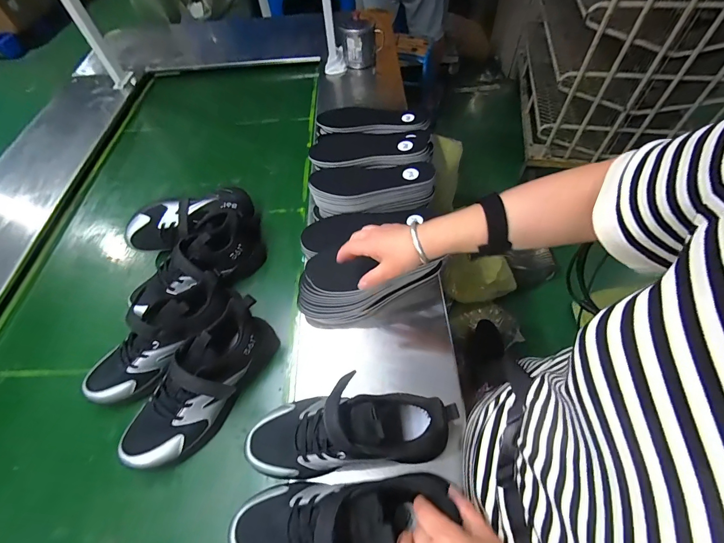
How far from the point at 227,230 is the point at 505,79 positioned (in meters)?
2.176

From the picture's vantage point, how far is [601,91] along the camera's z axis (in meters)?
1.204

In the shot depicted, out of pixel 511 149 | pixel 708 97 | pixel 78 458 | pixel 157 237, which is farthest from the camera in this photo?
pixel 511 149

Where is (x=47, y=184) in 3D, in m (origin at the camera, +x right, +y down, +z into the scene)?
(-0.727, -0.201, 0.777)

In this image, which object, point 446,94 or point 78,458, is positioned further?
point 446,94

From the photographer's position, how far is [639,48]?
3.544ft

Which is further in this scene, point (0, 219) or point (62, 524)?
point (0, 219)

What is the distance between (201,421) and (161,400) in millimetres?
58

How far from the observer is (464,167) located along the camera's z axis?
5.674ft

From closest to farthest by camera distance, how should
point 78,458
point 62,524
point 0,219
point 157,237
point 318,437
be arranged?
point 318,437
point 62,524
point 78,458
point 157,237
point 0,219

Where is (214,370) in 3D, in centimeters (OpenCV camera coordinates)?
(-19.9, 13.4, 45.3)

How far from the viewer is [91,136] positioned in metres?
0.872

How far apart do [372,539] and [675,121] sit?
5.589ft

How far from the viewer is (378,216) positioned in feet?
1.910

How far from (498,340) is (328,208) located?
756mm

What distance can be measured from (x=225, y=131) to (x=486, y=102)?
174.7 cm

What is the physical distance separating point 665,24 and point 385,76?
34.69 inches

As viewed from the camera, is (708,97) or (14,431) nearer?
(14,431)

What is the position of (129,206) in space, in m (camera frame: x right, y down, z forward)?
(-0.526, -0.148, 0.761)

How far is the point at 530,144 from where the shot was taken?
58.34 inches

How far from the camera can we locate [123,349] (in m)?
0.491

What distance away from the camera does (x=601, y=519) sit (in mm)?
190

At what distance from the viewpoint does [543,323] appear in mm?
1504
